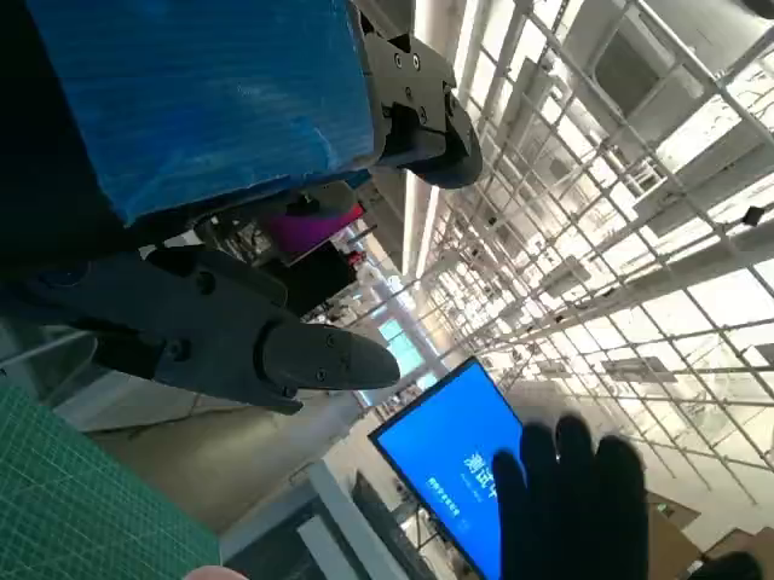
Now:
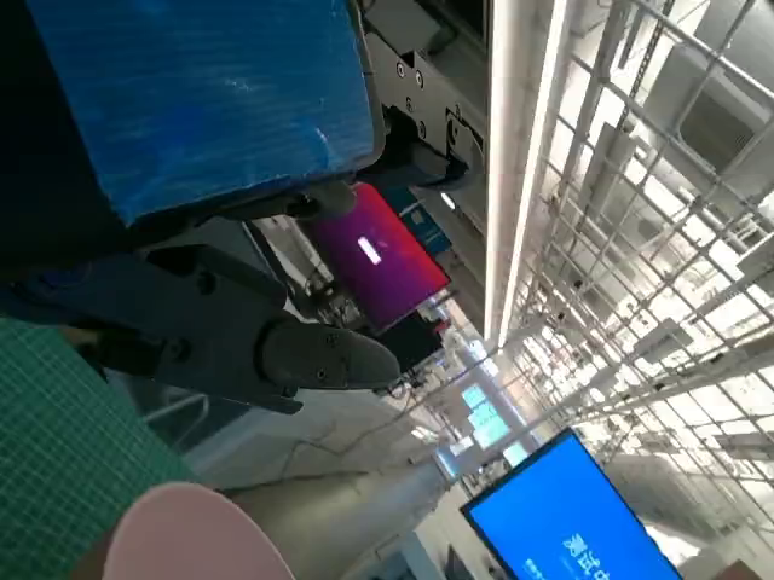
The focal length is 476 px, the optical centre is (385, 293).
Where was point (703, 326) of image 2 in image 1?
[600, 264]
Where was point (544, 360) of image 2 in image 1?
[458, 295]
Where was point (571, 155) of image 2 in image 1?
[492, 89]
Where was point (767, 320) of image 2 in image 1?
[653, 259]
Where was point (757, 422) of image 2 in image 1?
[636, 349]
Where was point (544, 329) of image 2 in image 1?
[459, 264]
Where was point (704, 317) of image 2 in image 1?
[601, 255]
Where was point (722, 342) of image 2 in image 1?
[615, 278]
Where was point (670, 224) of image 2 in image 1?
[579, 164]
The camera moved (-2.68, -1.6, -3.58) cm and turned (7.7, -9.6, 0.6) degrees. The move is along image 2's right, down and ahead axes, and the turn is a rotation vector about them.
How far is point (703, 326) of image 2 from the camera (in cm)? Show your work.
In image 1: (600, 264)
Lens distortion: small
With the camera's turn undone = (600, 264) rotated by (-7.7, 9.6, -0.6) degrees = (705, 326)
Shift in x = 705 − 703 = 2 px, too small to triangulate
Depth ≈ 387.3 cm
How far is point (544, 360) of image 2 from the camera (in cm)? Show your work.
In image 1: (458, 295)
Lens distortion: small
With the camera's turn undone = (458, 295) rotated by (-7.7, 9.6, -0.6) degrees = (544, 360)
Shift in x = 544 − 544 = 0 px, too small to triangulate
Depth ≈ 545.0 cm
